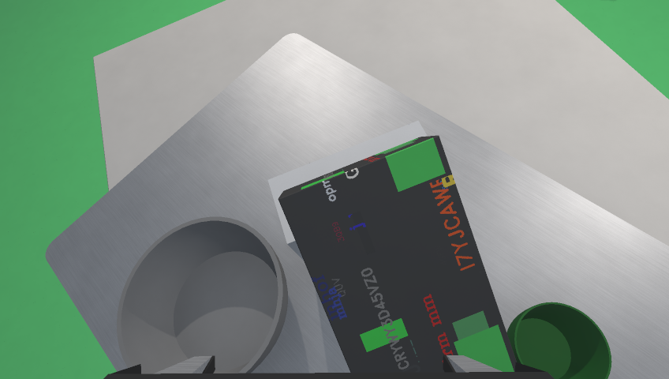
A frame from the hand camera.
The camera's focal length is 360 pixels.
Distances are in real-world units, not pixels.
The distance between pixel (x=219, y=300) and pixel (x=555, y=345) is 0.29m.
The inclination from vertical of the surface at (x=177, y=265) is 18°.
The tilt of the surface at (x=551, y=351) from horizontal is 0°.
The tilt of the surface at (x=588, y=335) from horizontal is 86°.
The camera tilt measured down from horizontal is 63°.
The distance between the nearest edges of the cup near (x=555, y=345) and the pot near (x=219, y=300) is 0.17m.
